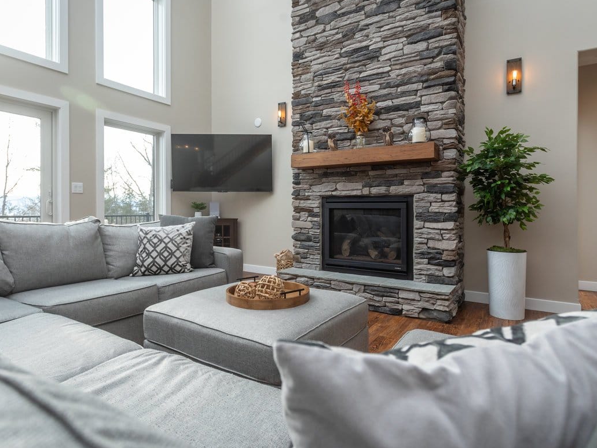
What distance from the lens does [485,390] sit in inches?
13.8

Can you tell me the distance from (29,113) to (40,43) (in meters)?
0.70

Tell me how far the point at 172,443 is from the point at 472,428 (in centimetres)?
28

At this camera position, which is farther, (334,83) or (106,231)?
(334,83)

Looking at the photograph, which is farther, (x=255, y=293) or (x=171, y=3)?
(x=171, y=3)

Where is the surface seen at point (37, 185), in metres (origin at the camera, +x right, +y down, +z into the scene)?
(-2.60, -0.39, 3.52)

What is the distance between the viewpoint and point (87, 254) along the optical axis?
93.9 inches

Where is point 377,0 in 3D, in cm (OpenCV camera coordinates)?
(76, -214, 339)

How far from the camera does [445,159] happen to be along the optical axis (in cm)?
307

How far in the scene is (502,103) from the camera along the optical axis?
3250mm

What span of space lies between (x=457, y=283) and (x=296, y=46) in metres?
2.98

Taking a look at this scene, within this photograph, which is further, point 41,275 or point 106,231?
point 106,231

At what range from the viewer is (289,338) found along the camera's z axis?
1.41 m

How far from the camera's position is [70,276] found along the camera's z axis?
2.28 meters

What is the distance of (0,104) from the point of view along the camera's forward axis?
3.23 meters

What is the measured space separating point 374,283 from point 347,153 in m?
1.23

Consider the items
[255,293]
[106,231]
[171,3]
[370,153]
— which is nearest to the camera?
[255,293]

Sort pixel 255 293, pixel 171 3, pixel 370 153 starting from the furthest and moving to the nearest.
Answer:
1. pixel 171 3
2. pixel 370 153
3. pixel 255 293

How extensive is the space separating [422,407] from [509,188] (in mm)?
2852

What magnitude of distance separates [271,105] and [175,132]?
4.42 feet

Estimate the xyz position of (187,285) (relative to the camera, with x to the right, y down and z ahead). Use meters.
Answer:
(-0.78, 0.43, 2.48)

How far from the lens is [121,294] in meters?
2.08

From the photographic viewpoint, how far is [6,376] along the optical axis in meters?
0.31
